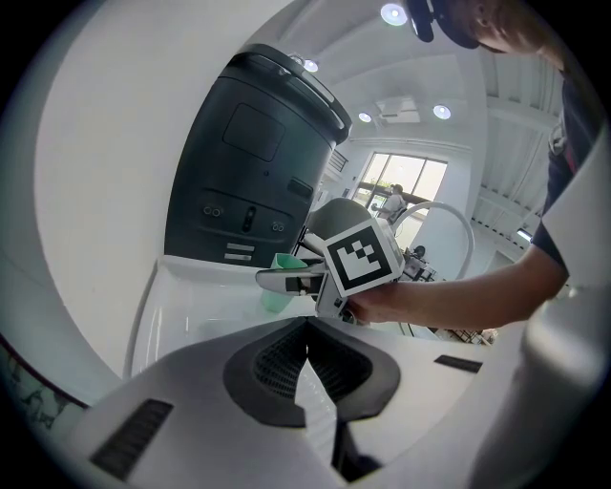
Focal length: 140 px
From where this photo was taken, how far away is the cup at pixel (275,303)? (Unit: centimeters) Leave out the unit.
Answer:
22.3
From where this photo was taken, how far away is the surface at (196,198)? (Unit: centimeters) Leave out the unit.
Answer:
32.7
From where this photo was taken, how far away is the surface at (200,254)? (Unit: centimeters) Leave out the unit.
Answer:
39.9
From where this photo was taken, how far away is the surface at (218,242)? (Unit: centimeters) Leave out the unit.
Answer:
41.5
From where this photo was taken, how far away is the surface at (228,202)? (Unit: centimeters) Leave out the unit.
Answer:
38.1
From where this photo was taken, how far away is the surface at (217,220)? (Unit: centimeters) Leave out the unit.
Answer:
38.4
